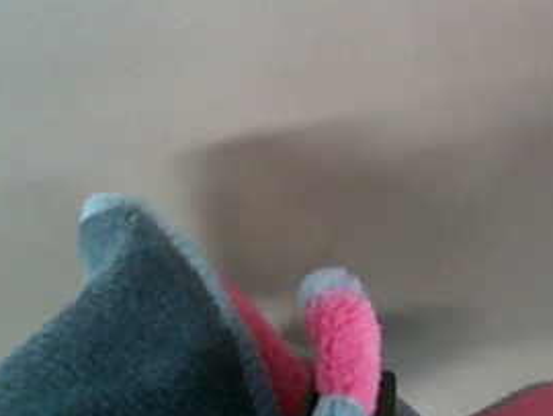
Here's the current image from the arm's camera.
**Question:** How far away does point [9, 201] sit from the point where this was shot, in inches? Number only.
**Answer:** 9.8

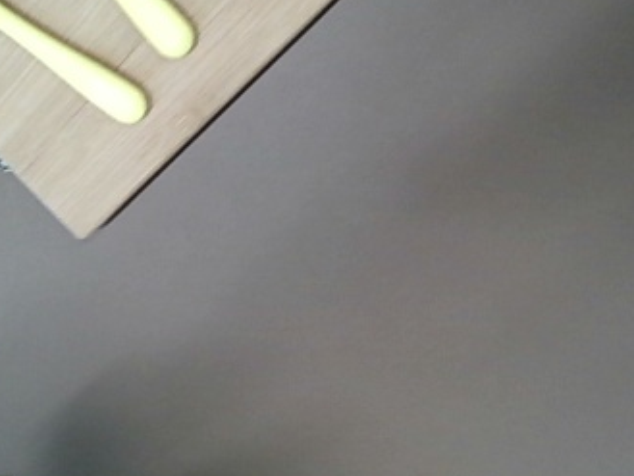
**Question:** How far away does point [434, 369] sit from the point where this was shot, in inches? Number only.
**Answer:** 17.8

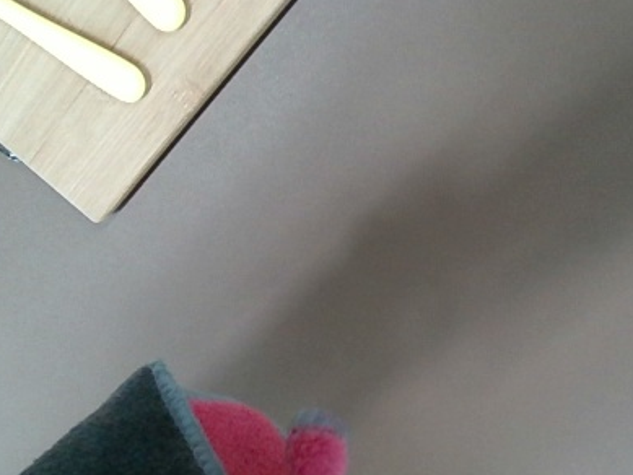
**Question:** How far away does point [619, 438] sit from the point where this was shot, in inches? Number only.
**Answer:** 16.5

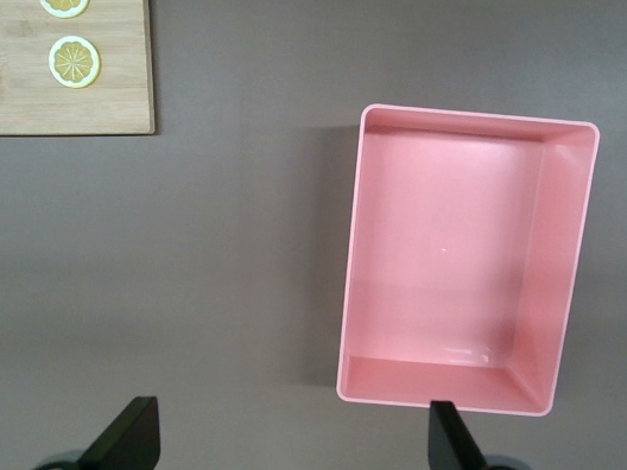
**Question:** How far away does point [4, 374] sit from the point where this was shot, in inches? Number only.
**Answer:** 24.8

